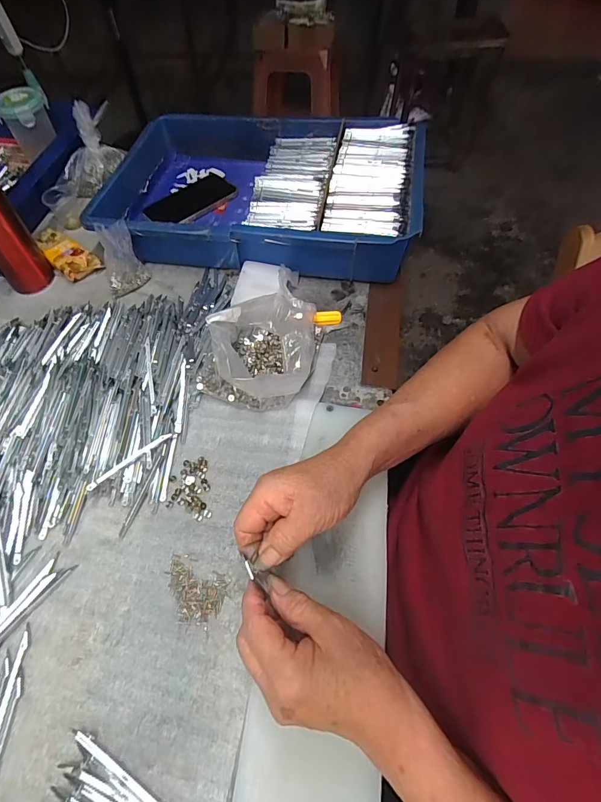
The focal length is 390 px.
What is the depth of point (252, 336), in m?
0.401
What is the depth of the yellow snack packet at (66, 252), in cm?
57.4
